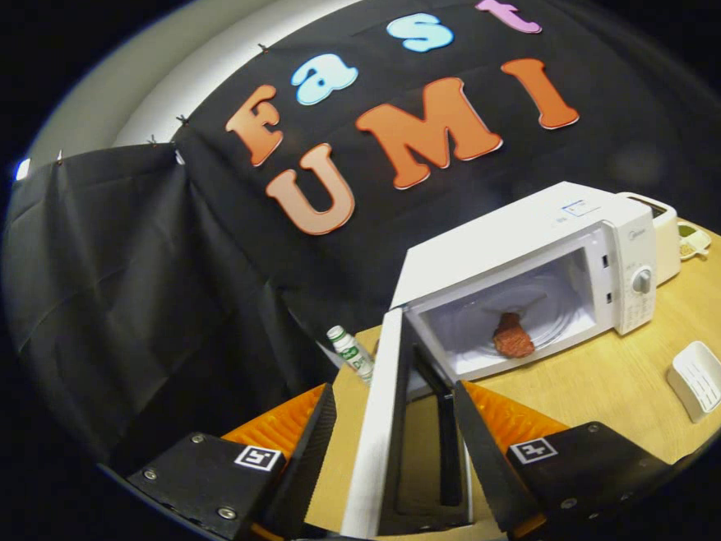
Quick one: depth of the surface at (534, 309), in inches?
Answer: 17.4in.
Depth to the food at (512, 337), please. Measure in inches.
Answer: 15.6in.
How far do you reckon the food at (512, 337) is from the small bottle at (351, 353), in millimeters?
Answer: 337mm.
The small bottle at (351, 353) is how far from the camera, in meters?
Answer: 0.566m.
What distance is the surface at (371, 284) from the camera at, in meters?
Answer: 0.938m.
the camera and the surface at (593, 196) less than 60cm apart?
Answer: Yes.
